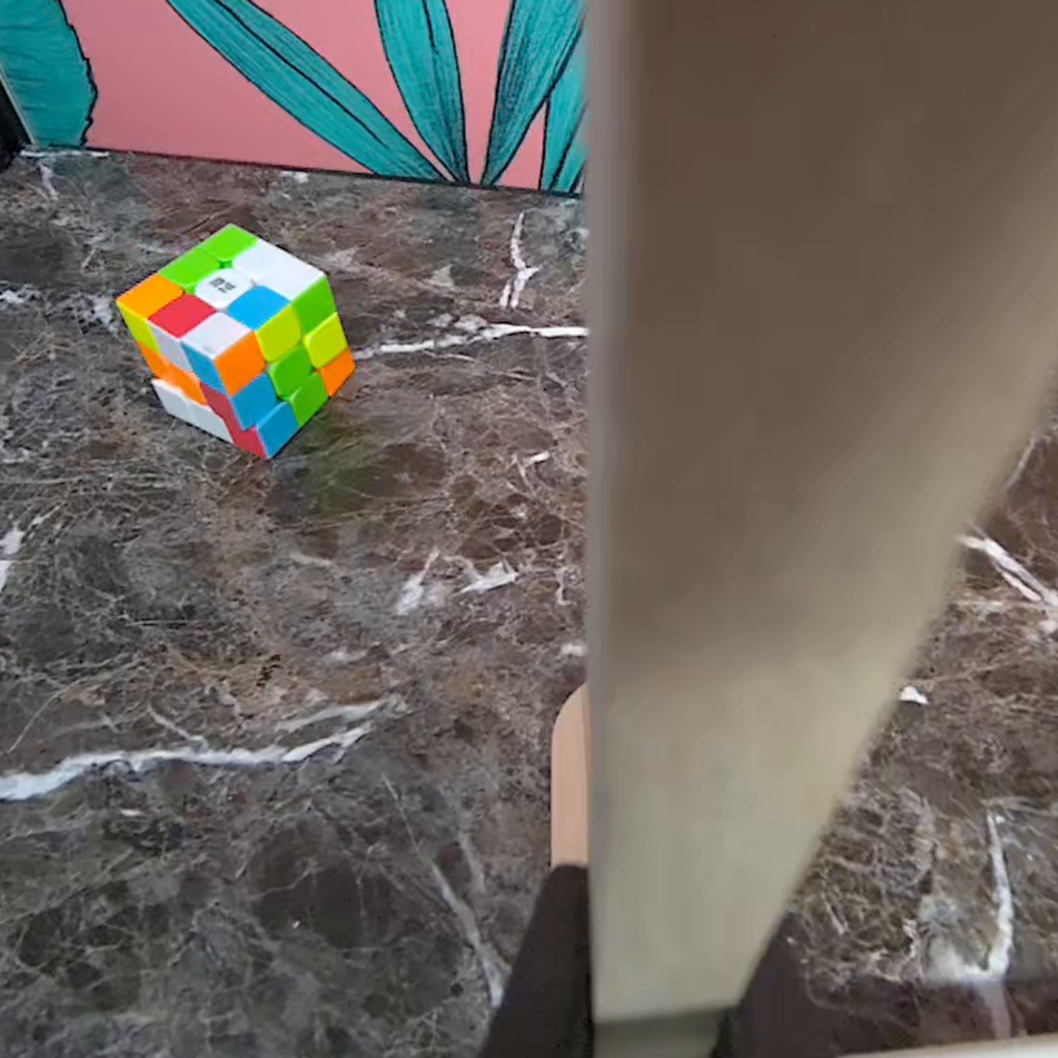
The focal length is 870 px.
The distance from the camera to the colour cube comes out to 32 cm.
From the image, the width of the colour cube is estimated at 8 cm.
